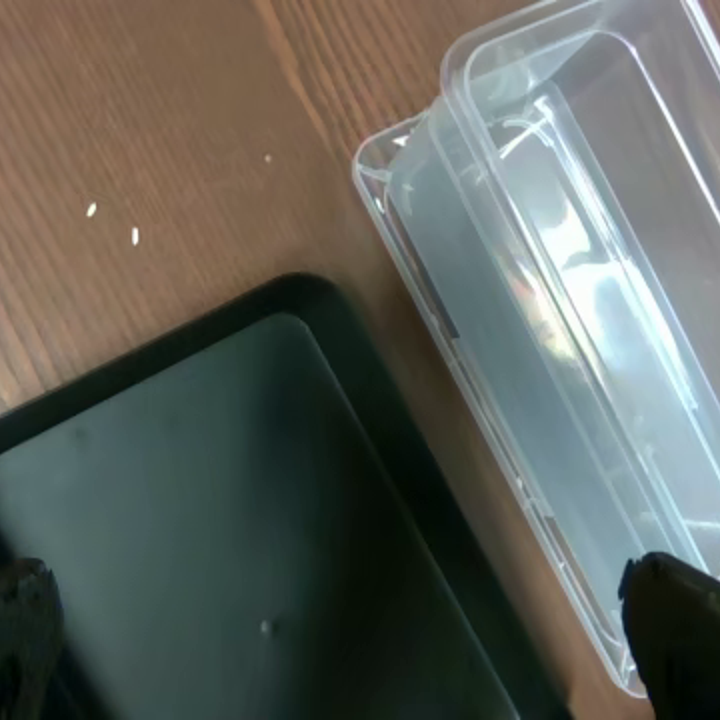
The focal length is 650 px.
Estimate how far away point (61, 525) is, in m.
0.271
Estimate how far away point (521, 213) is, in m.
0.239
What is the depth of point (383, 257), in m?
0.333
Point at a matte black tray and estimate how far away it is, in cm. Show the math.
Pixel: (219, 487)
Opposite edges: (54, 685), (442, 481)
Size in the image = sqrt((442 - 54)^2 + (685 - 481)^2) = 438 px
Physical size ≈ 18.9 cm
Distance = focal length * physical size / size in the image = 650 * 18.9 / 438 = 28.0 cm
